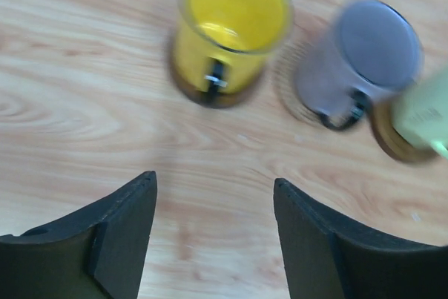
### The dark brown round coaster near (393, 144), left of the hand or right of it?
right

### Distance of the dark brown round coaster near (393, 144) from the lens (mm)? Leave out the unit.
333

